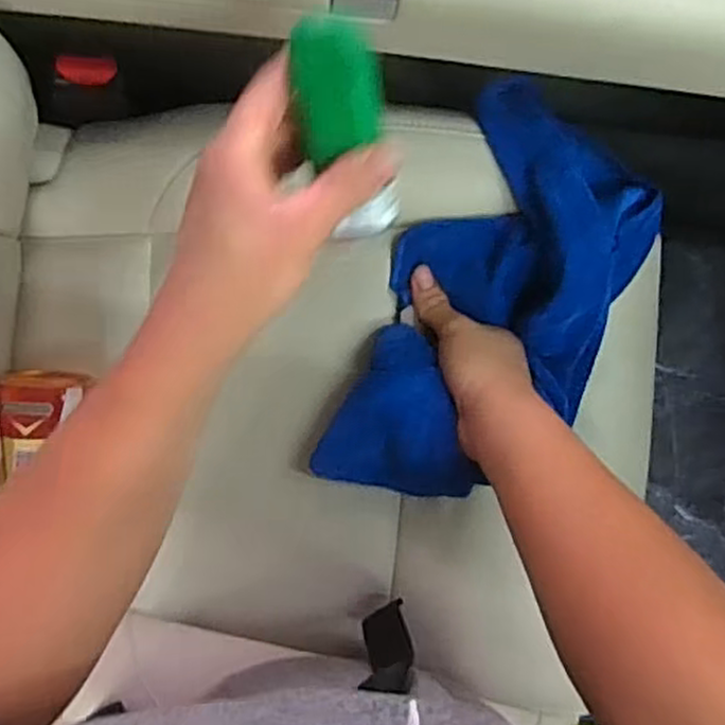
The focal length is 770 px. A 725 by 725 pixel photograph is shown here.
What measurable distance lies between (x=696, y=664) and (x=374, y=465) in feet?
0.878

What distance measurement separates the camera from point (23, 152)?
525mm

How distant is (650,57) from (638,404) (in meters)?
0.271

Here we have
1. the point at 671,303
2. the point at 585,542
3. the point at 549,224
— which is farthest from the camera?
the point at 671,303

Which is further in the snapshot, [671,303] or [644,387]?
[671,303]

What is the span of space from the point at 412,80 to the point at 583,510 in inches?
13.16

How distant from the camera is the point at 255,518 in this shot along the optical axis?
59.1 centimetres

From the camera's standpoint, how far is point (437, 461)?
0.530 meters

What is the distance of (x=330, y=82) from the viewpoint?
347 mm

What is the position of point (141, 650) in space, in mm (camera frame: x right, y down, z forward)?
(-175, 228, 609)

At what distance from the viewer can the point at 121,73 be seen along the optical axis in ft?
1.761

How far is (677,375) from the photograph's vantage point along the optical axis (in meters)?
0.881

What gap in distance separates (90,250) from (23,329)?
81mm

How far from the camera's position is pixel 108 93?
0.543m

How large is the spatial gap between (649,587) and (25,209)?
19.34 inches

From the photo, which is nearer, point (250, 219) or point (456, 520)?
point (250, 219)

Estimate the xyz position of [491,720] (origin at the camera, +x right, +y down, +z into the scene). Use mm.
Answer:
(58, 161, 345)

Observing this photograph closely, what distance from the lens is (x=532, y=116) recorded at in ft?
1.713

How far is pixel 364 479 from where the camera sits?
0.559 meters

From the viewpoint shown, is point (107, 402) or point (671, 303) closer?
point (107, 402)

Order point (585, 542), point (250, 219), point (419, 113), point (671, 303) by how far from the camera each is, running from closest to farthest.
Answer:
point (250, 219) < point (585, 542) < point (419, 113) < point (671, 303)

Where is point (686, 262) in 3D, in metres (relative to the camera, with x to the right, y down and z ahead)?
(0.360, -0.111, 0.856)

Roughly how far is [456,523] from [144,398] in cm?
29.0
